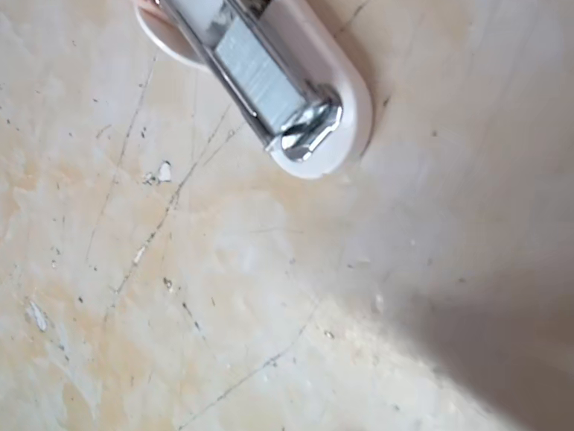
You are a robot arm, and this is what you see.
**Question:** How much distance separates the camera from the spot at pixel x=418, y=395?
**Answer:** 12.1 cm

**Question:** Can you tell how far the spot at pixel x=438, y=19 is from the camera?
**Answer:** 10.4 cm

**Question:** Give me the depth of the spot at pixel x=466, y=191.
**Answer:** 10.6 cm

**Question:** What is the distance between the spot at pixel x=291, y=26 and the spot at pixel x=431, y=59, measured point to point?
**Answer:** 3.2 cm

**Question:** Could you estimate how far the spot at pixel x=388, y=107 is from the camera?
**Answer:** 11.3 cm

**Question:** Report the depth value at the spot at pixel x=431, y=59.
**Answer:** 10.6 cm

